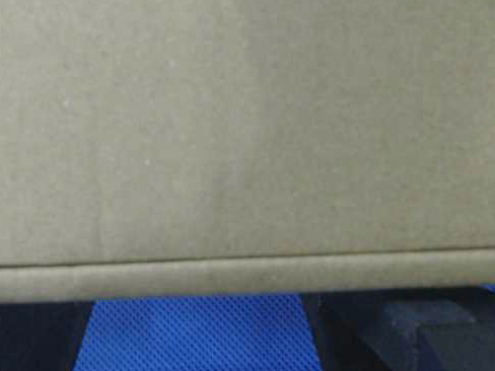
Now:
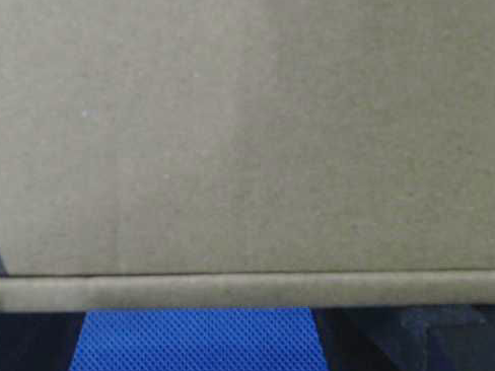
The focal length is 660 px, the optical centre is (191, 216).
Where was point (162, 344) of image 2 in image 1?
[170, 368]
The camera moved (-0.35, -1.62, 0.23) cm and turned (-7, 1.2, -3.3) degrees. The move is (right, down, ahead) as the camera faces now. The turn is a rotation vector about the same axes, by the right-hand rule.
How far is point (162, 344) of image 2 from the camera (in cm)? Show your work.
In image 1: (170, 368)
Lens distortion: small
With the camera's turn undone = (170, 368) rotated by (7, -1.2, 3.3) degrees = (150, 283)
Disparity in y = 283 - 344 = -61 px
Pixels from centre = 283 - 216 = 67 px
Depth = (focal length · move down - pixels from centre · move ahead) / disparity = (660 · (-1.62) - 67 · 0.23) / (-61) = (-1069.2 - 15.41) / (-61) = -1084.61 / (-61) = 17.8 cm
